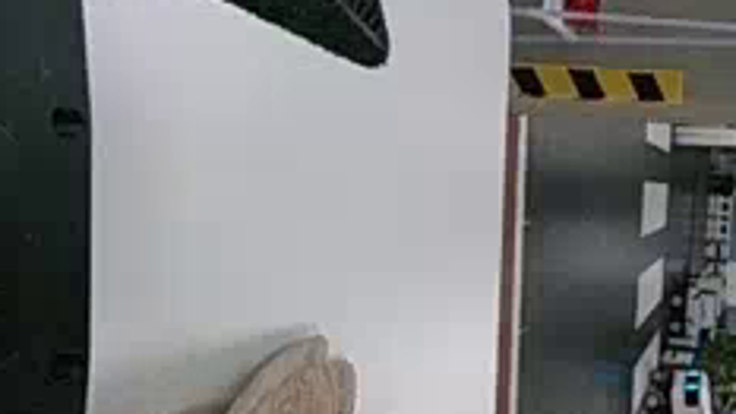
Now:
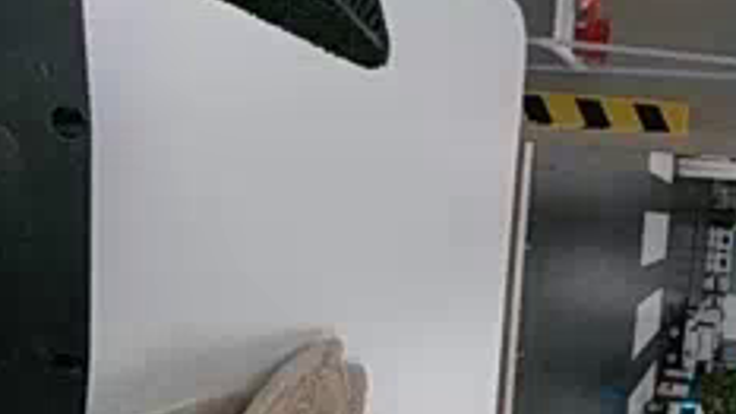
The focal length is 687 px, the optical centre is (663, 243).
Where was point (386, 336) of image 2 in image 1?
[376, 334]
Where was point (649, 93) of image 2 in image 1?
[642, 62]
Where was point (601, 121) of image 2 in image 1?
[595, 92]
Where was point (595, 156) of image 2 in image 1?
[590, 127]
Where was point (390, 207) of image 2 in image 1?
[373, 200]
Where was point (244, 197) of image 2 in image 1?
[212, 201]
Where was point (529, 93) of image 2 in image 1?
[521, 66]
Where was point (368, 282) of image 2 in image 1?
[353, 280]
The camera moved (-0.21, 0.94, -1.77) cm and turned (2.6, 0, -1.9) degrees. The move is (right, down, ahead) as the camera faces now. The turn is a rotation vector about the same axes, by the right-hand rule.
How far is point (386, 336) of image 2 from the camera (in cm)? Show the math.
Same point in image 1: (376, 334)
Lens distortion: small
Without the rotation = (376, 334) rotated by (-2.6, 0, 1.9) degrees = (371, 356)
Shift in y = 356 - 336 = 20 px
Pixels from centre = 356 - 243 = 113 px
Depth = (focal length × move down - pixels from centre × move ahead) / shift = (687 × 0.94 - 113 × (-1.77)) / 20 = (645.78 - (-200.01)) / 20 = 845.79 / 20 = 42.3 cm
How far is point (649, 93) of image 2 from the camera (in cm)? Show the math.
Same point in image 1: (642, 62)
Lens distortion: small
Without the rotation = (642, 62) rotated by (-2.6, 0, 1.9) degrees = (648, 94)
Shift in x = 648 - 649 = -1 px, too small to triangulate
Depth ≈ 213.3 cm
